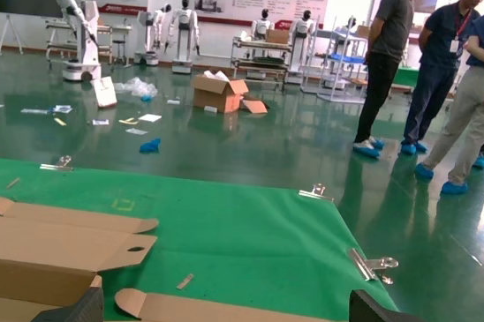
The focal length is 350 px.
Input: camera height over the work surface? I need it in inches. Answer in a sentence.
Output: The camera is 13.7 inches above the work surface.
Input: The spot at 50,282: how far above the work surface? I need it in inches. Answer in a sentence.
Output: Relative to the work surface, the height of the spot at 50,282 is 1.3 inches.
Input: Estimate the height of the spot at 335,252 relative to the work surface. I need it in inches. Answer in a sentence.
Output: The spot at 335,252 is 0.0 inches above the work surface.
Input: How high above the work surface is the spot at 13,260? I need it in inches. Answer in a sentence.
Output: The spot at 13,260 is 2.2 inches above the work surface.
